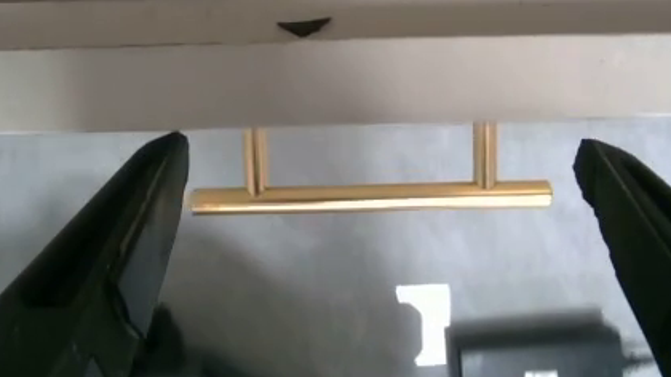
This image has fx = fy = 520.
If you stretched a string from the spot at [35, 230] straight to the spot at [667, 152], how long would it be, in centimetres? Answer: around 84.2 cm
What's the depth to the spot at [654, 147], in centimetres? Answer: around 67.8 cm
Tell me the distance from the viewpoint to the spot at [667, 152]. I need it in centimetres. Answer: around 68.0 cm
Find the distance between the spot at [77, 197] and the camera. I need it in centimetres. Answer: around 69.1 cm
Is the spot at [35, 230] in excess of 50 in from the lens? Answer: no
